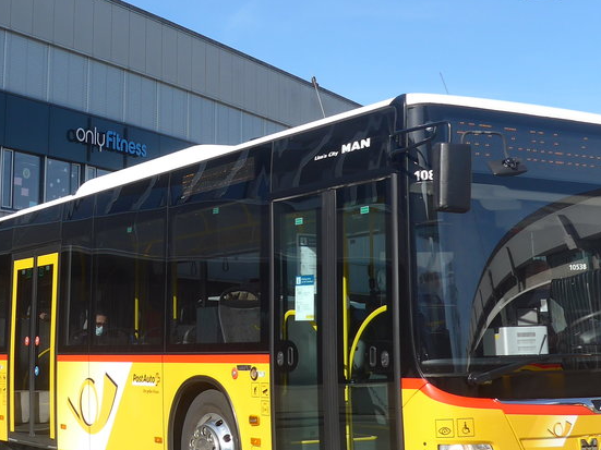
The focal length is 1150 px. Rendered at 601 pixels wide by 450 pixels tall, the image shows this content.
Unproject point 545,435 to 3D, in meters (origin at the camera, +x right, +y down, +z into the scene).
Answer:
(1.64, 1.41, 7.93)

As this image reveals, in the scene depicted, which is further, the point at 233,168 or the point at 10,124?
the point at 10,124

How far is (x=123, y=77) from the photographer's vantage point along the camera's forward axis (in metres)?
39.4

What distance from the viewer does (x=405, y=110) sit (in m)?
8.20

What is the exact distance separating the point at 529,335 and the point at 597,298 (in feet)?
2.42

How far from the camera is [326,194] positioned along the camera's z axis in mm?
8951

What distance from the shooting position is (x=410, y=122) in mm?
8161

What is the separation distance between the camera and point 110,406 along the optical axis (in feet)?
39.0

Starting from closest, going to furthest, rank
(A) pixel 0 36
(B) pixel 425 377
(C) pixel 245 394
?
(B) pixel 425 377 < (C) pixel 245 394 < (A) pixel 0 36

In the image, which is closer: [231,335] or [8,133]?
[231,335]

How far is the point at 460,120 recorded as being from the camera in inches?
323

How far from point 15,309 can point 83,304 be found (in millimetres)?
2054

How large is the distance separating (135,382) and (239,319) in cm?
206

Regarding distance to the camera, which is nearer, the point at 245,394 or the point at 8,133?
the point at 245,394

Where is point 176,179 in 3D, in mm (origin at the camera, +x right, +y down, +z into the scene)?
(-1229, -452, 11289)

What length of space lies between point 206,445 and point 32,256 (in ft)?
15.7

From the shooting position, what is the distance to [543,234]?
8261 mm

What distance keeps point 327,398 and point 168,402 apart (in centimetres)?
251

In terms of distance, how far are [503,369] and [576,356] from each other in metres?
0.67

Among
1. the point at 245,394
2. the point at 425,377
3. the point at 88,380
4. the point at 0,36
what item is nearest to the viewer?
the point at 425,377

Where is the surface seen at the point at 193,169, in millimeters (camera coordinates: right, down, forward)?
(-1030, -536, 11015)

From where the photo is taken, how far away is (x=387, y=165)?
827 cm

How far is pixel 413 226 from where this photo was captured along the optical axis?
26.1ft
